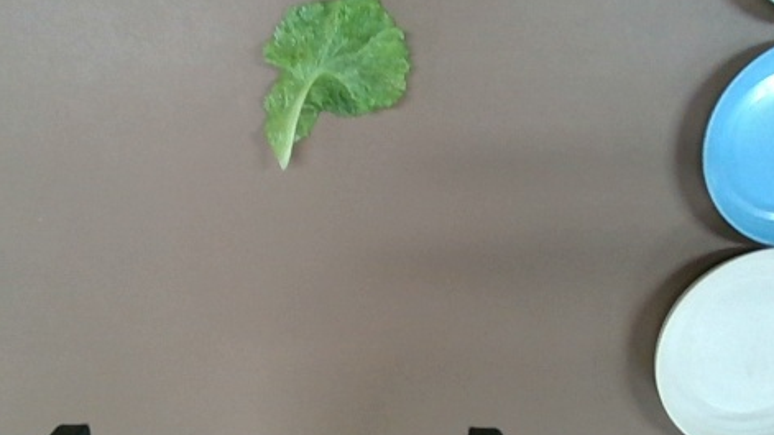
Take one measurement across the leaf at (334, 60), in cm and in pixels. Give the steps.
Real size: about 13.6 cm
Opposite edges: (265, 101), (394, 26)
Apparent size = sqrt((394 - 265)^2 + (101 - 26)^2) = 149 px
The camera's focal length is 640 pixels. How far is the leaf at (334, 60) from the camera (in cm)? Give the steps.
Depth = focal length * real size / apparent size = 640 * 13.6 / 149 = 58.4 cm
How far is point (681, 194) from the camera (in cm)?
61.9
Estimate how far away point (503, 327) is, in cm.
65.0
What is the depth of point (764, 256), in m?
0.611
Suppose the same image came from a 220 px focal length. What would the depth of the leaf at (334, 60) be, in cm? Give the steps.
Depth = focal length * real size / apparent size = 220 * 13.6 / 149 = 20.1 cm
